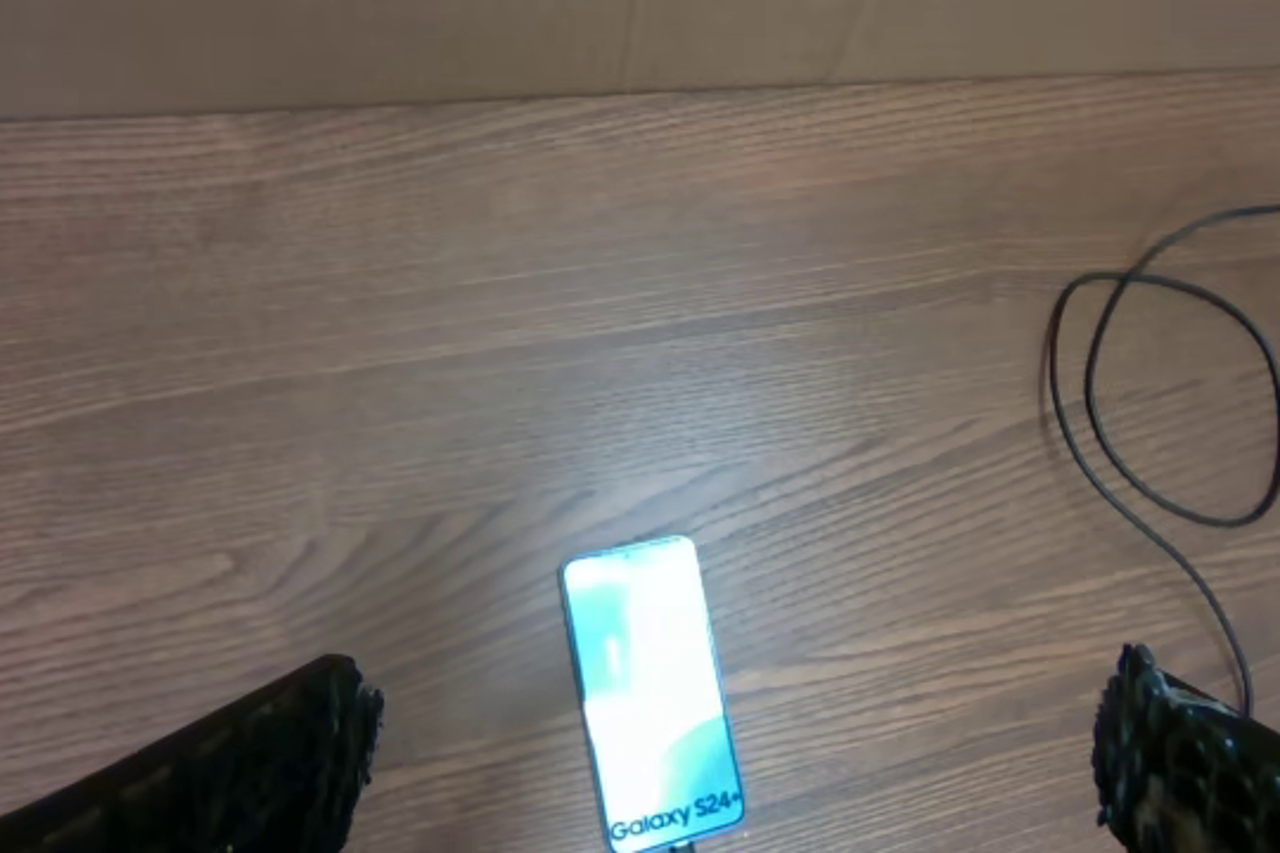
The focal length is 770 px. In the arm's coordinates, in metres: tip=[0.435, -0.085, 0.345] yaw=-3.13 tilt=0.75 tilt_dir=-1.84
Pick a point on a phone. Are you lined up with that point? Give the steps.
Phone: at (636, 605)
Going straight down, the gripper lands at: (583, 646)
Error right in the picture ≈ 0.028 m
Error up in the picture ≈ 0.023 m
Picture right, in the arm's axes = (cos(yaw), sin(yaw)) = (cos(-3.13), sin(-3.13)) = (-1.000, -0.012)
Picture up, in the arm's axes = (-sin(yaw), cos(yaw)) = (0.012, -1.000)
Move = error right · picture right + error up · picture up = 0.028 · (-1.000, -0.012) + 0.023 · (0.012, -1.000) = (-0.028, -0.023) m
New position = tip + move = (0.435, -0.085) + (-0.028, -0.023) = (0.407, -0.108) m
Length of the move = √((-0.028)² + (-0.023)²) = 0.036 m
Lined up (within 0.02 m)? 0.036 ≥ 0.02, so no
